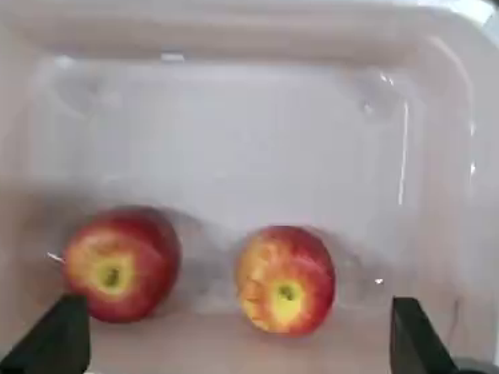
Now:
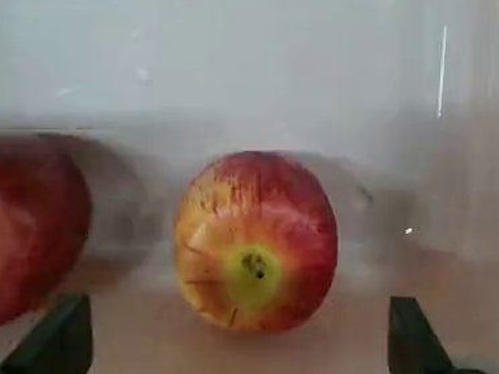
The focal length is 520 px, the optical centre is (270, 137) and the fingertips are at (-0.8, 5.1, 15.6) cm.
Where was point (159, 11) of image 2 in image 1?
[230, 137]
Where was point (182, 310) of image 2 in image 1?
[240, 319]
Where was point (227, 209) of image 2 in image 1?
[273, 258]
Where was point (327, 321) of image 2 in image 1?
[326, 333]
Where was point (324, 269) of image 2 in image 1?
[328, 298]
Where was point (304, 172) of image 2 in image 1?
[318, 240]
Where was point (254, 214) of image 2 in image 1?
[289, 262]
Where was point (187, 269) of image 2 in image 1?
[248, 292]
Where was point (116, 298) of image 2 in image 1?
[195, 311]
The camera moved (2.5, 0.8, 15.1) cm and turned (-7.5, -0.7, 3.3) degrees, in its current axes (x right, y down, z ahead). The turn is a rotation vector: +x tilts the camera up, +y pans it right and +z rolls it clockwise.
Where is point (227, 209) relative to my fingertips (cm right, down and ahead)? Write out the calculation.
Same point in image 1: (273, 258)
Lens distortion: small
Without the rotation = (273, 258) rotated by (7.5, 0.7, -3.3) degrees = (284, 187)
Disparity in x = 284 - 227 = 57 px
Pixels from centre = 284 - 270 = 14 px
Depth = (focal length × move right - pixels from centre × move ahead) / disparity = (520 × 2.5 - 14 × 15.1) / 57 = (1300 - 211.4) / 57 = 1088.6 / 57 = 19.1 cm
Right of the camera = (x - centre x) × depth / focal length = (227 - 270) × 19.1 / 520 = -1.6 cm
Down from the camera = (y - centre y) × depth / focal length = (209 - 137) × 19.1 / 520 = 2.6 cm
Offset = (right, down, depth) - fingertips = (-1.6, 2.6, 19.1) - (-0.8, 5.1, 15.6) = (-0.8, -2.5, 3.5) cm
If I closed now, would that point be between the fingertips? no
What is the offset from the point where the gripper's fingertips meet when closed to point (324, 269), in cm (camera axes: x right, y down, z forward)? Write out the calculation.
Same point in image 1: (328, 298)
Lens distortion: small
Without the rotation = (328, 298) rotated by (7.5, 0.7, -3.3) degrees = (340, 223)
Disparity in y = 223 - 269 = -46 px
Pixels from centre = 223 - 137 = 86 px
Depth = (focal length × move down - pixels from centre × move ahead) / disparity = (520 × 0.8 - 86 × 15.1) / (-46) = (416 - 1298.6) / (-46) = -882.6 / (-46) = 19.2 cm
Right of the camera = (x - centre x) × depth / focal length = (324 - 270) × 19.2 / 520 = 2.0 cm
Down from the camera = (y - centre y) × depth / focal length = (269 - 137) × 19.2 / 520 = 4.9 cm
Offset = (right, down, depth) - fingertips = (2.0, 4.9, 19.2) - (-0.8, 5.1, 15.6) = (2.8, -0.2, 3.6) cm
If I closed now, would that point be between the fingertips? no
